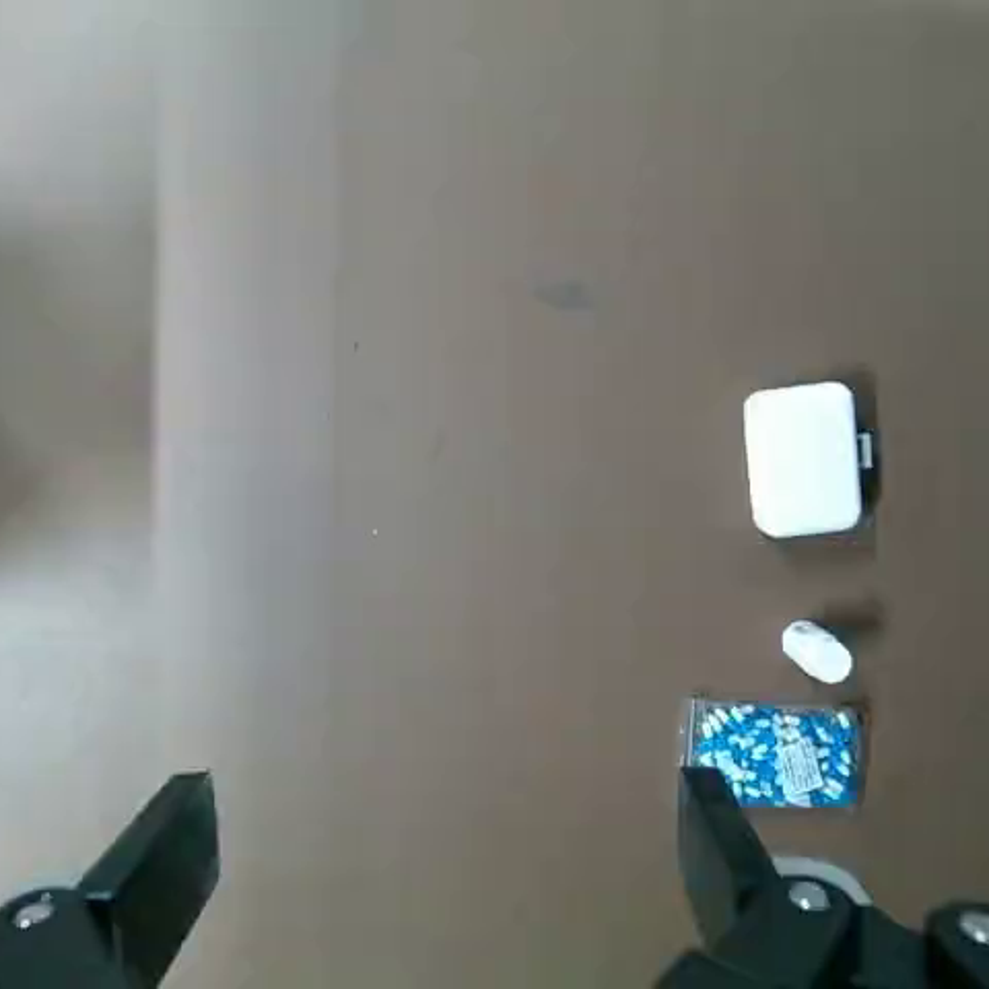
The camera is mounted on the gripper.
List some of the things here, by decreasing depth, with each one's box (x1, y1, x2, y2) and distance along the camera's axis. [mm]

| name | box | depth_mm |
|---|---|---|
| blue and white packet | [680, 698, 863, 808] | 623 |
| small white oval object | [781, 620, 853, 684] | 592 |
| white plastic box | [744, 381, 869, 540] | 577 |

